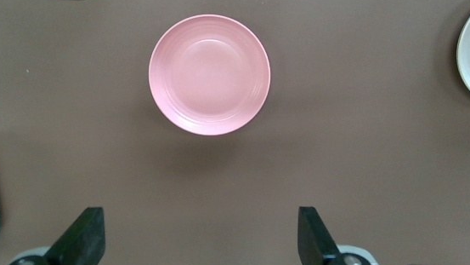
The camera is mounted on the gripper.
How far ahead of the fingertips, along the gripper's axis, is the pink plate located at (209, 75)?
39.9 cm

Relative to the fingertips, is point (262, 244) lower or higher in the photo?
lower

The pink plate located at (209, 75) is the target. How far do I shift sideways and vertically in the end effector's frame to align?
1.3 cm to the left; 5.2 cm up

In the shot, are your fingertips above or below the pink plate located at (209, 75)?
below

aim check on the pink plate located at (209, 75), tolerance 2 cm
no

